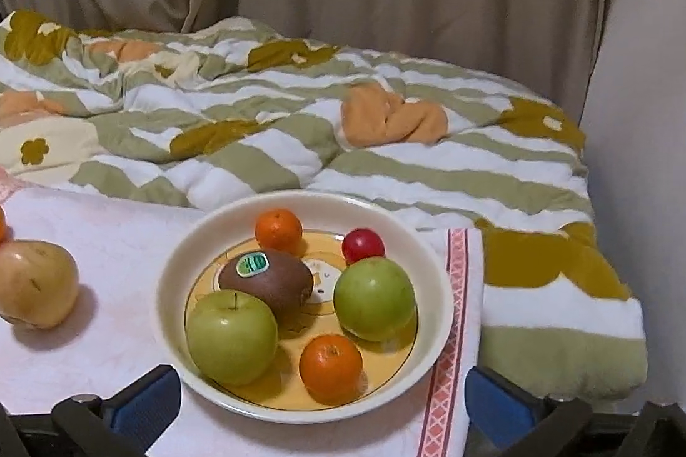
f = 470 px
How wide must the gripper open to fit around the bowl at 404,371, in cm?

19.5

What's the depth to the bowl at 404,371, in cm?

27.9

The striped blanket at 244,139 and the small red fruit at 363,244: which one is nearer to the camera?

small red fruit

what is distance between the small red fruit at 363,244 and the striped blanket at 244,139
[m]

0.489

